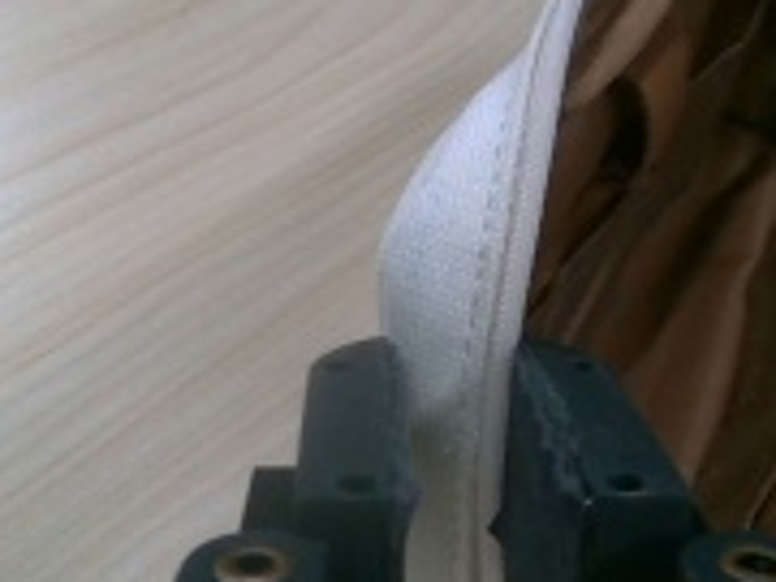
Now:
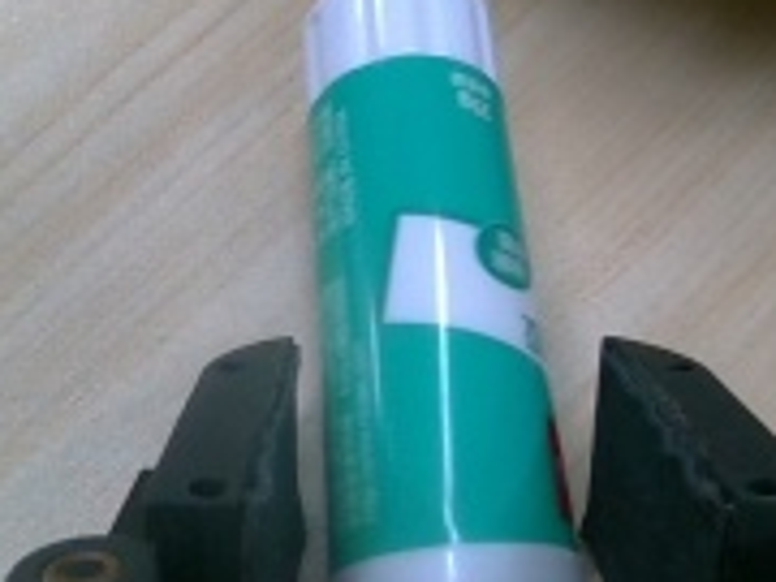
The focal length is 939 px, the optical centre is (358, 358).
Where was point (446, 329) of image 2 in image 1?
out of view
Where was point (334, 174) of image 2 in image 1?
out of view
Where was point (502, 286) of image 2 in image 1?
out of view
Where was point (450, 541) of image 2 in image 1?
out of view
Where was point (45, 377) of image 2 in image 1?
out of view
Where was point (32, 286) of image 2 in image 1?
out of view
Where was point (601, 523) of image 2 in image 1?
on the gripper
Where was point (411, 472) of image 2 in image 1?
out of view
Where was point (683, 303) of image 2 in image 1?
out of view
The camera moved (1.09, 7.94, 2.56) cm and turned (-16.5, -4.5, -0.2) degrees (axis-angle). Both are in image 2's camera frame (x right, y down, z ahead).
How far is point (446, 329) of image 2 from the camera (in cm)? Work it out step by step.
In image 1: out of view, so can't triangulate
Depth ~ 9.1 cm
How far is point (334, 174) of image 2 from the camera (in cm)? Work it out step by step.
In image 1: out of view, so can't triangulate
Depth ~ 11.0 cm
